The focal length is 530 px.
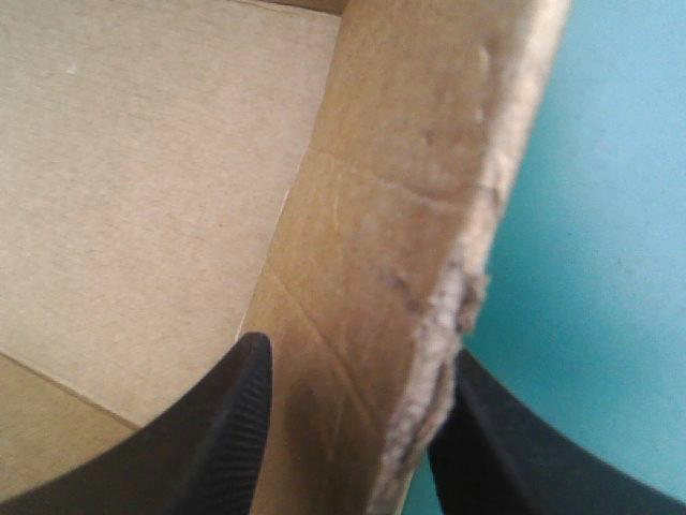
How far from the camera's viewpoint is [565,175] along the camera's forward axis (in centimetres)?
16.7

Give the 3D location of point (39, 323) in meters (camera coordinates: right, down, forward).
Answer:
(-0.127, 0.038, 0.225)

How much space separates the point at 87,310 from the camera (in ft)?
0.714

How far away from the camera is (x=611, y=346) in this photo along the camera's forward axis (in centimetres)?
16.5

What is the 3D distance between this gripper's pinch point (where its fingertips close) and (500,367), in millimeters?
74

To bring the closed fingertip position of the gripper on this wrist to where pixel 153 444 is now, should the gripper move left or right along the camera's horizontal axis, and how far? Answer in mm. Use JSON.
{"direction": "left", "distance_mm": 28}

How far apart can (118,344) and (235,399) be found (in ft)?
0.474

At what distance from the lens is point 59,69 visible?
219 mm

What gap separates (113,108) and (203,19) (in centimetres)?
5.1

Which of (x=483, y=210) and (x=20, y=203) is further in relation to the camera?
(x=20, y=203)

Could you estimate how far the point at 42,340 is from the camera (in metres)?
0.225

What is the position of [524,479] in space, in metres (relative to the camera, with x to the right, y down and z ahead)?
(0.023, 0.031, 0.068)

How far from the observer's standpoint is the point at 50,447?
0.185 meters

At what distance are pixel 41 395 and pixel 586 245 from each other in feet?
0.686

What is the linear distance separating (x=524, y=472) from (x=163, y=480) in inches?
1.80

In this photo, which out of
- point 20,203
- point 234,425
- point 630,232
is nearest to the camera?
point 234,425

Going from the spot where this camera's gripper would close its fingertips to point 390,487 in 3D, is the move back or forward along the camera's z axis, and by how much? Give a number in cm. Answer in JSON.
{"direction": "back", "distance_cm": 3.2}

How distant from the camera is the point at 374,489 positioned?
0.091 metres

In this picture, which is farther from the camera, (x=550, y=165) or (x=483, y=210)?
(x=550, y=165)

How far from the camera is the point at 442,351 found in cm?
8.9

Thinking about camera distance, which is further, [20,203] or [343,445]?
[20,203]

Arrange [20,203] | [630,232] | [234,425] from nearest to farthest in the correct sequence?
[234,425], [630,232], [20,203]

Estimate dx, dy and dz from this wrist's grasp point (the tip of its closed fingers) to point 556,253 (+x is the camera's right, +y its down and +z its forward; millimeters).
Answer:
(67, -25, 46)

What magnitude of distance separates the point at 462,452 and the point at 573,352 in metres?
0.094

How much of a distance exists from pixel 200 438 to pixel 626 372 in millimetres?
140

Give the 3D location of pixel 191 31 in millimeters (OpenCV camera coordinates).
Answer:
(-56, -75, 200)

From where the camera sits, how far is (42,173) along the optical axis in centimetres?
22.3
